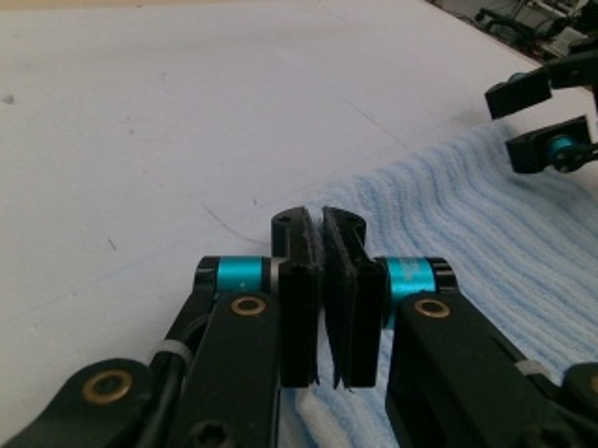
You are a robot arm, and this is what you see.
- direct distance pixel 346,267–pixel 141,413 (millimetres): 46
- pixel 567,116 camera range (millimetres): 404
- pixel 314,183 depth (millimetres): 210
- camera depth of pixel 346,267 (millimetres): 82
- dist pixel 389,133 to pixel 296,40 (millimetres): 124
